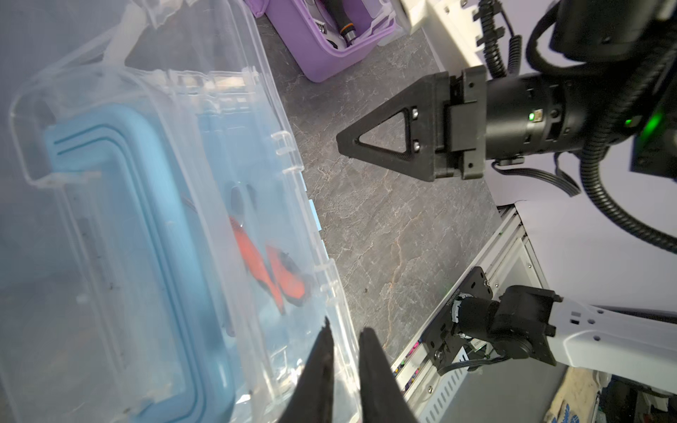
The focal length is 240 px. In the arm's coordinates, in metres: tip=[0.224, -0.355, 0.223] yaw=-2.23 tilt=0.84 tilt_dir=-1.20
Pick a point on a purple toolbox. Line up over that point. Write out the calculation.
Purple toolbox: pixel (304, 24)
Spot straight below the gripper: (248, 293)
Error right in the picture ≈ 0.028 m
Error up in the picture ≈ 0.295 m
Picture right, in the arm's axes = (cos(yaw), sin(yaw)) = (cos(-2.23), sin(-2.23)) = (-0.612, -0.790)
Picture up, in the arm's axes = (-sin(yaw), cos(yaw)) = (0.790, -0.612)
Move = error right × picture right + error up × picture up = 0.028 × (-0.612, -0.790) + 0.295 × (0.790, -0.612) = (0.216, -0.203) m
Goal = tip + move = (0.224, -0.355) + (0.216, -0.203) = (0.440, -0.558) m
Length of the move = √(0.216² + (-0.203)²) = 0.296 m
Lined up to begin with (within 0.02 m)? 0.296 ≥ 0.02, so no
